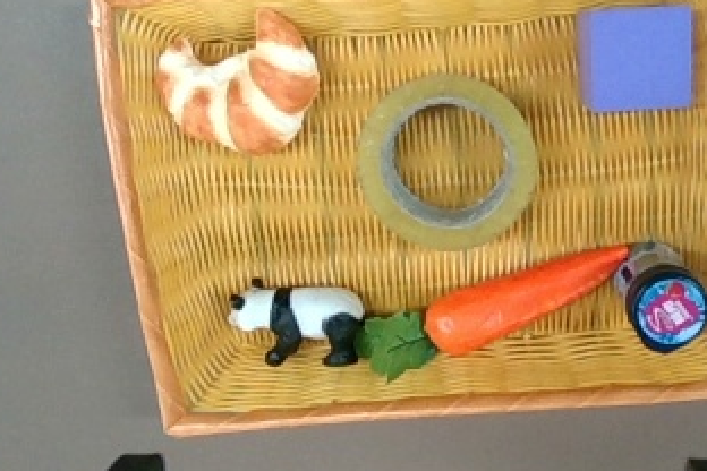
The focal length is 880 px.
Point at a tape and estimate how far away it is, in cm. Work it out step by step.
Position in the image: (440, 227)
Endpoints: (384, 100), (509, 225)
Size in pixels = √((509 - 384)² + (225 - 100)²) = 177 px
Actual size ≈ 10.9 cm
Distance from the camera = focal length · actual size / size in pixels = 880 · 10.9 / 177 = 54.2 cm
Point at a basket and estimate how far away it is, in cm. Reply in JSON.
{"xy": [214, 216], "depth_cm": 59.2}
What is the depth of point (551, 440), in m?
0.62
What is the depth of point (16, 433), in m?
0.62
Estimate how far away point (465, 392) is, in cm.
56.0
